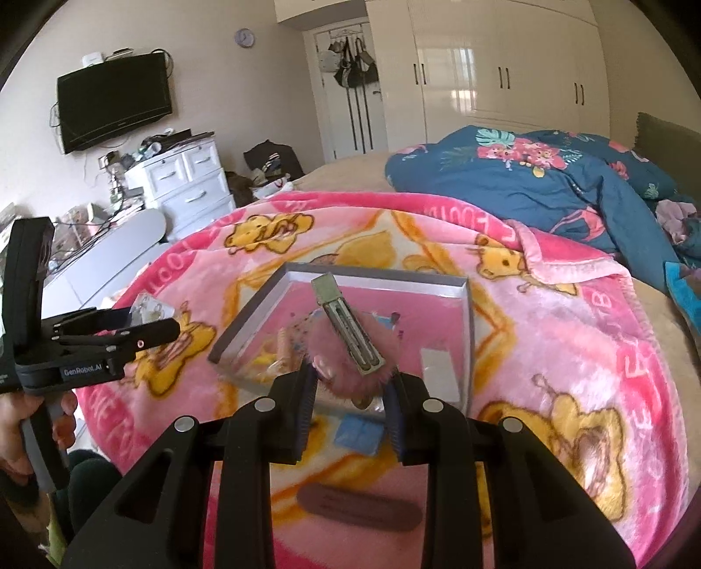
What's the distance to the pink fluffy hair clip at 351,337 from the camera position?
10.0 cm.
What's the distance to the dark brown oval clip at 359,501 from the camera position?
17.4 cm.
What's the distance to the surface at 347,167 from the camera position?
125.2 cm.
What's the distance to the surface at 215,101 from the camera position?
152.8 cm.
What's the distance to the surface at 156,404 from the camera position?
26.3 cm.
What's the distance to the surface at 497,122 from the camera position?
185.4 cm.
